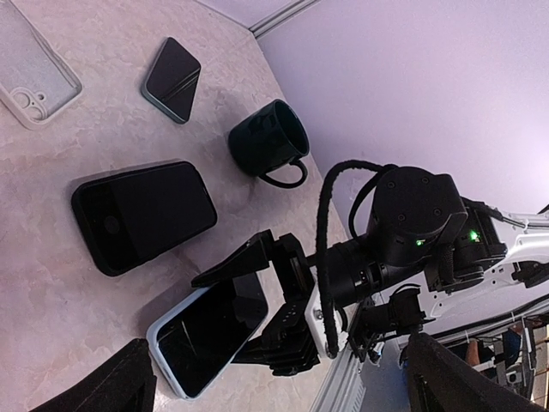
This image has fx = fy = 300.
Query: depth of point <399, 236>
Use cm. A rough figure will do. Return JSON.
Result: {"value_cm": 19}
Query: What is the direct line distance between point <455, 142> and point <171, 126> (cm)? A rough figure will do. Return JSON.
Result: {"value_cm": 63}
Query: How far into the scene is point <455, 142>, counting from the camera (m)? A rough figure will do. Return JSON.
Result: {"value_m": 0.63}
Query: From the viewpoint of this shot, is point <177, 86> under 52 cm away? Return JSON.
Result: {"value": true}
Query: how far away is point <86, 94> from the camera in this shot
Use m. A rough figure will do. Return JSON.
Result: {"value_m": 0.23}
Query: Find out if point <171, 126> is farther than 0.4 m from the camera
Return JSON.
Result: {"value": false}
